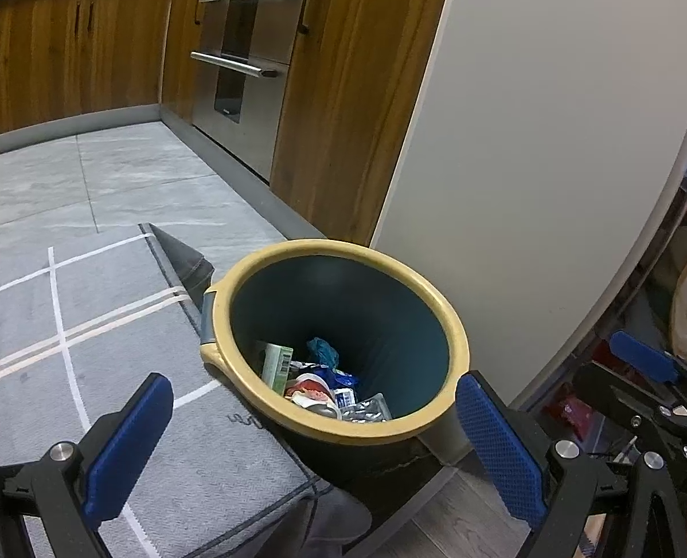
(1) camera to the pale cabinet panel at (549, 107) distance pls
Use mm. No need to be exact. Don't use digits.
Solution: Two hundred eighty-nine millimetres
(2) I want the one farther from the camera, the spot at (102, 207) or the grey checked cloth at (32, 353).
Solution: The spot at (102, 207)
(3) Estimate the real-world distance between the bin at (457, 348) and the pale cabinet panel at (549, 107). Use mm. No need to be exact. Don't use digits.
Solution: Two hundred seventy-two millimetres
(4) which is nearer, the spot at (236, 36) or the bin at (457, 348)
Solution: The bin at (457, 348)
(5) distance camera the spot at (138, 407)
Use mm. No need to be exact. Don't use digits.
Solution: Seventy-nine millimetres
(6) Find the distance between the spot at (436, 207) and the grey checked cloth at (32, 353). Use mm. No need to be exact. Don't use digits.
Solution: Four hundred eighty-seven millimetres
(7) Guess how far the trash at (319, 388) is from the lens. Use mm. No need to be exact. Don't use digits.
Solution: Four hundred twenty millimetres
